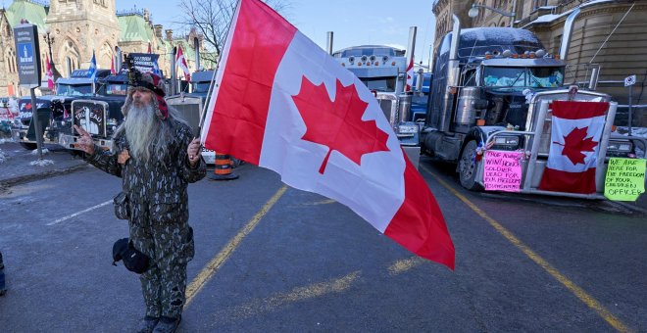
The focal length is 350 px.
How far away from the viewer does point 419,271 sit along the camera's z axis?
3.77 metres

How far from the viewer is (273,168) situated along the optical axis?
2.25 meters

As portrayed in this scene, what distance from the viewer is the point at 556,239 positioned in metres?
4.77

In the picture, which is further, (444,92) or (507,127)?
(444,92)

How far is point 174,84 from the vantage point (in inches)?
413

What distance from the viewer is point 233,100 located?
2.22m

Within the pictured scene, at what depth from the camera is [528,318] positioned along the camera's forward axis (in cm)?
296

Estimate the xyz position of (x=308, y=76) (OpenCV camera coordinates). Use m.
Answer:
(-0.10, -0.58, 2.23)

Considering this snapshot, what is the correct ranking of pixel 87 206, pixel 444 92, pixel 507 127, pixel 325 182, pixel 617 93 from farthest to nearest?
pixel 617 93, pixel 444 92, pixel 507 127, pixel 87 206, pixel 325 182

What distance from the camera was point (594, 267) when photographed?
12.8 feet

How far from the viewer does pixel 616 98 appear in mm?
20984

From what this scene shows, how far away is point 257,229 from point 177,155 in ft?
8.67

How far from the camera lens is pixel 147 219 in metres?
2.46

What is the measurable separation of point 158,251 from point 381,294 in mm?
2033

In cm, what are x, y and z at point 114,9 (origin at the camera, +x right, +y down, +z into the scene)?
(-3425, -2575, 5653)

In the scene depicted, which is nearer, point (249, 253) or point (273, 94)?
point (273, 94)

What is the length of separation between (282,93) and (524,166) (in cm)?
595

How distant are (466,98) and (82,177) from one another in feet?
30.2

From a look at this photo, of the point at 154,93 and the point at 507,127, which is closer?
the point at 154,93

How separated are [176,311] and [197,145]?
135 centimetres

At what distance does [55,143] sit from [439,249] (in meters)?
11.1

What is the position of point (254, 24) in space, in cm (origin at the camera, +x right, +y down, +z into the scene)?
(-44, -90, 219)

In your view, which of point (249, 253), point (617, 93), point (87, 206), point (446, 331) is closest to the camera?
point (446, 331)
